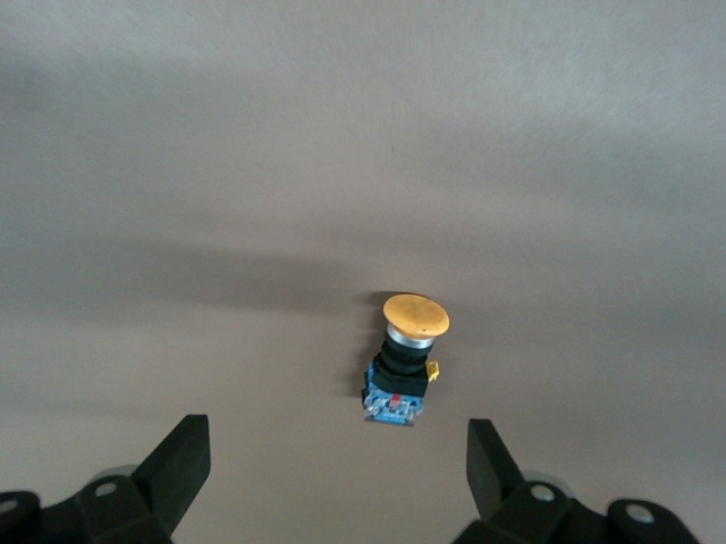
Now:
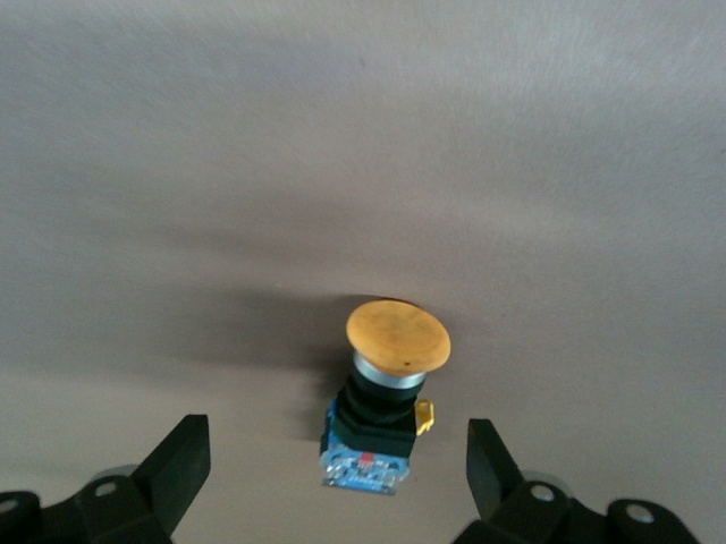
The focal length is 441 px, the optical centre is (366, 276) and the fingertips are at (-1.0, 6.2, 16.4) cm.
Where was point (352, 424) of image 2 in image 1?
[385, 374]
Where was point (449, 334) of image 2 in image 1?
[449, 314]
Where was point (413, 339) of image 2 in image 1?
[425, 315]
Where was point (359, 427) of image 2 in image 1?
[390, 376]
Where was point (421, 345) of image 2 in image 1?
[431, 319]
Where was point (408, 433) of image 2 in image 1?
[423, 379]
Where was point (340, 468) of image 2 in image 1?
[378, 407]
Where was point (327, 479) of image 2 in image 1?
[368, 416]
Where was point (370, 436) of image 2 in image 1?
[398, 382]
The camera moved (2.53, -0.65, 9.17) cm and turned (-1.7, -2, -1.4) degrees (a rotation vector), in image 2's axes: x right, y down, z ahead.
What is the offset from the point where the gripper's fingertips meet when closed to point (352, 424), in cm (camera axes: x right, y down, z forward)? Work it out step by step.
Match in image 1: (385, 374)
Lens distortion: small
Corrected for the turn = (385, 374) rotated by (1.7, 2, 1.4) degrees = (398, 361)
Parallax in y = 361 - 424 = -63 px
Pixels from centre = 361 - 276 = 85 px
Depth = (focal length · move down - pixels from centre · move ahead) / parallax = (441 · (-0.65) - 85 · 9.17) / (-63) = (-286.65 - 779.45) / (-63) = -1066.1 / (-63) = 16.9 cm
Right of the camera = (x - centre x) · depth / focal length = (352 - 366) · 16.9 / 441 = -0.5 cm
Down from the camera = (y - centre y) · depth / focal length = (424 - 276) · 16.9 / 441 = 5.7 cm
Offset = (right, down, depth) - fingertips = (-0.5, 5.7, 16.9) - (-1.0, 6.2, 16.4) = (0.5, -0.5, 0.5) cm
Would closing now pinch that exact spot? maybe
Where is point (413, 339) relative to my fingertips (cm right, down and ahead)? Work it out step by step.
Match in image 1: (425, 315)
Lens distortion: small
Corrected for the turn = (425, 315) rotated by (1.7, 2, 1.4) degrees = (440, 304)
Parallax in y = 304 - 339 = -35 px
Pixels from centre = 304 - 276 = 28 px
Depth = (focal length · move down - pixels from centre · move ahead) / parallax = (441 · (-0.65) - 28 · 9.17) / (-35) = (-286.65 - 256.76) / (-35) = -543.41 / (-35) = 15.5 cm
Right of the camera = (x - centre x) · depth / focal length = (413 - 366) · 15.5 / 441 = 1.7 cm
Down from the camera = (y - centre y) · depth / focal length = (339 - 276) · 15.5 / 441 = 2.2 cm
Offset = (right, down, depth) - fingertips = (1.7, 2.2, 15.5) - (-1.0, 6.2, 16.4) = (2.7, -4.0, -0.9) cm
Would closing now pinch that exact spot? no
